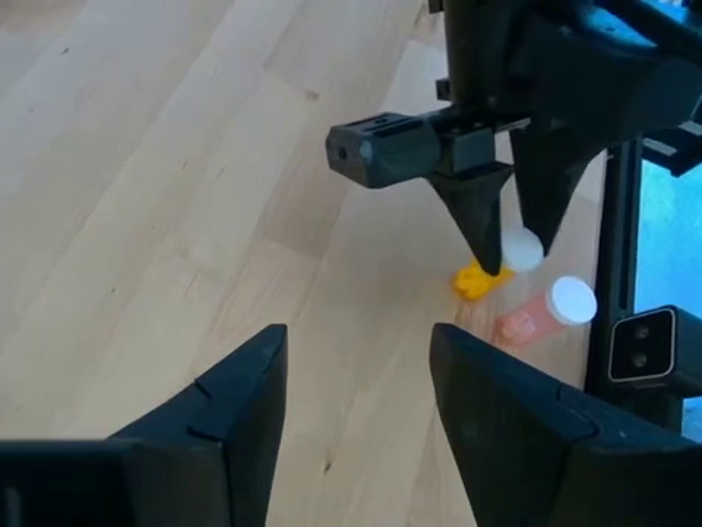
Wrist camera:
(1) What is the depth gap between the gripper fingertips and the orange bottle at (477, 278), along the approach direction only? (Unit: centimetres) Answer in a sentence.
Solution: The gripper's remaining advance to be level with the orange bottle at (477, 278) is 18.4 centimeters.
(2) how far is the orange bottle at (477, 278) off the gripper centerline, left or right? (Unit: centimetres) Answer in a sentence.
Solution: To line the gripper up with the orange bottle at (477, 278), it needs to move 9.5 centimeters right.
